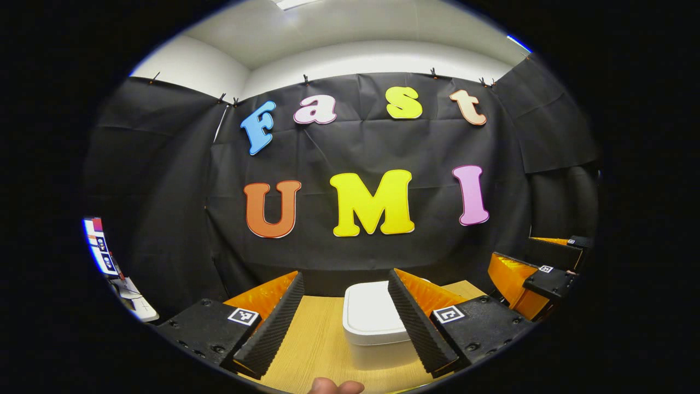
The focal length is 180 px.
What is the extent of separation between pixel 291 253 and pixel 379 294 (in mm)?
486

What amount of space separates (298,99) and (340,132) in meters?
0.360

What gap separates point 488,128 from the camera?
59.8 cm

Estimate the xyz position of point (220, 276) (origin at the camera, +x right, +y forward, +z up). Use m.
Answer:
(-0.694, 0.670, -0.456)

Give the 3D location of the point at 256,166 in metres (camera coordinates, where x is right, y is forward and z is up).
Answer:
(-0.449, 0.748, 0.195)

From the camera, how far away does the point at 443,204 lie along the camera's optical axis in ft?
2.219

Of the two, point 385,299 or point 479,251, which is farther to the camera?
point 479,251

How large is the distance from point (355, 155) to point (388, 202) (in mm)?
269

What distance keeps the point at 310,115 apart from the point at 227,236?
2.621ft

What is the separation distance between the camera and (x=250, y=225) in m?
0.718

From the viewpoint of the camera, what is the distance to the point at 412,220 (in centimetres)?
69.7

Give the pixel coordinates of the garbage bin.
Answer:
(378, 323)

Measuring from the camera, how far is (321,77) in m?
0.794

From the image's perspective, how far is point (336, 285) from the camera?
0.683 meters

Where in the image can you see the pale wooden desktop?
[314, 345]

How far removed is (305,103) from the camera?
2.504 feet

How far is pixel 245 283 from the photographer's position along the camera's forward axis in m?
0.700
